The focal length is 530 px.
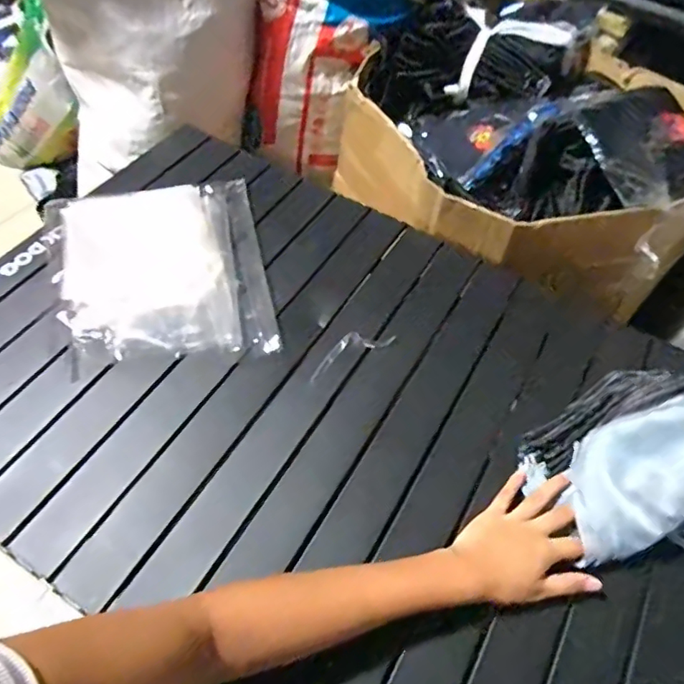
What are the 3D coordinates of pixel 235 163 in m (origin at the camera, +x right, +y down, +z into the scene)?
(-0.168, -0.283, 0.840)

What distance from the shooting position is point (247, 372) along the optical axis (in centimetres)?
60.8

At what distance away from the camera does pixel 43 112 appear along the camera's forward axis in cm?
115.7

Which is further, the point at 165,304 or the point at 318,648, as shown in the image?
the point at 165,304

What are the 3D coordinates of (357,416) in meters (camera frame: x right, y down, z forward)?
(0.017, 0.081, 0.583)

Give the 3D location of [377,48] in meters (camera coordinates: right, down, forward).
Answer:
(0.060, -0.497, 0.898)

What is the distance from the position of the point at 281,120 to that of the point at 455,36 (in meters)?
0.34

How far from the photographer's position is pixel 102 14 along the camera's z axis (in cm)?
82.5

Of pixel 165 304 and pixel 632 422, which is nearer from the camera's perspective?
pixel 632 422

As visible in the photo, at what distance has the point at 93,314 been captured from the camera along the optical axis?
629mm

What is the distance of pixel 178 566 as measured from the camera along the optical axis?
485mm

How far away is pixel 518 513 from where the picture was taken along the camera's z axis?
1.674 ft

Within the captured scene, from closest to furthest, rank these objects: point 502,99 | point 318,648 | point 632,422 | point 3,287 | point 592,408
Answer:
point 318,648 → point 632,422 → point 592,408 → point 3,287 → point 502,99

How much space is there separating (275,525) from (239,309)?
26.1 cm

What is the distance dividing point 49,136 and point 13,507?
102.1cm

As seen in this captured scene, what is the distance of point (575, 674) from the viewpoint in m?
0.46

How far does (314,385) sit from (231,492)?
149 mm

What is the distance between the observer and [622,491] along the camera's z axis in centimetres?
50.4

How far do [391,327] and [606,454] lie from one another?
27.1cm

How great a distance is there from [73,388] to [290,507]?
27.5cm

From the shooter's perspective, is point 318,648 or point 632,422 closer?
point 318,648

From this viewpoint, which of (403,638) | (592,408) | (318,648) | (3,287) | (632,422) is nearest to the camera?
(318,648)

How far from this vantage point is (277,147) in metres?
1.05
